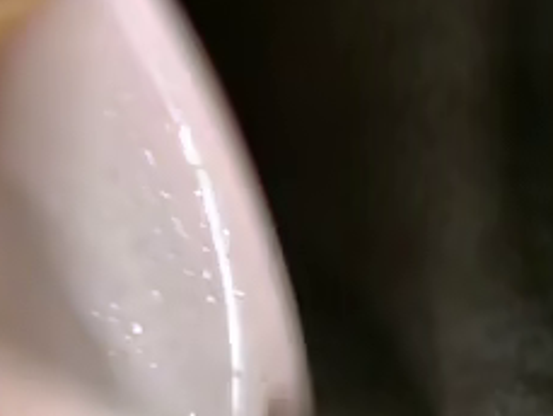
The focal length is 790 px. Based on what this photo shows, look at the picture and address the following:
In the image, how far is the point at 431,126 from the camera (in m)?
0.084

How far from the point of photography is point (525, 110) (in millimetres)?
81

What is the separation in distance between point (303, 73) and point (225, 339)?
35mm

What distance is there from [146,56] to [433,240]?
3.8 centimetres

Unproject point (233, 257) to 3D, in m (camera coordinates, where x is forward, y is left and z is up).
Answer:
(0.095, 0.005, -0.006)

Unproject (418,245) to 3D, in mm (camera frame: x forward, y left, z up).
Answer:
(90, -17, -4)

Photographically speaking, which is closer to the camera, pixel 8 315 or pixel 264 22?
pixel 264 22

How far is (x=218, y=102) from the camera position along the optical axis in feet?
0.291

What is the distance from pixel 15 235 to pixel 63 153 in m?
0.013

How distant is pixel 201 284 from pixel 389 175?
0.027 meters

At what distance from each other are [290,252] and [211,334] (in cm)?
1.5

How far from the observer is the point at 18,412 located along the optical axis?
0.358ft

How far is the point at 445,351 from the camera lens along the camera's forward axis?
93mm

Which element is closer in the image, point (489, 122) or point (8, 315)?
point (489, 122)

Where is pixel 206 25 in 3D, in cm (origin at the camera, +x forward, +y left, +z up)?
(8.6, 0.7, 2.0)

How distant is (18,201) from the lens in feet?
0.325

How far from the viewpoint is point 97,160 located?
95 millimetres

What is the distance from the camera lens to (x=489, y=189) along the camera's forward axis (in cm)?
8.5

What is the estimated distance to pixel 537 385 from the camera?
0.302 feet
